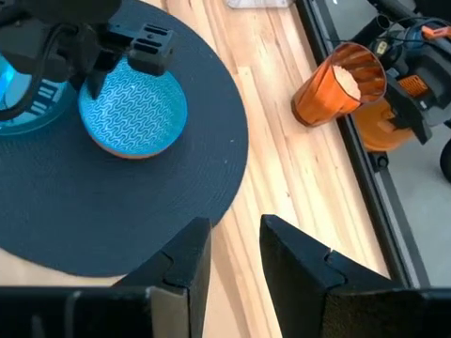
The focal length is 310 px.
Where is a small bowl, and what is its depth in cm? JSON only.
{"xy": [133, 117], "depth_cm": 34.4}
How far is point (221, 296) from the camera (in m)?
0.38
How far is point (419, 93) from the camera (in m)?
1.11
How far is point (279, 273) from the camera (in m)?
0.09
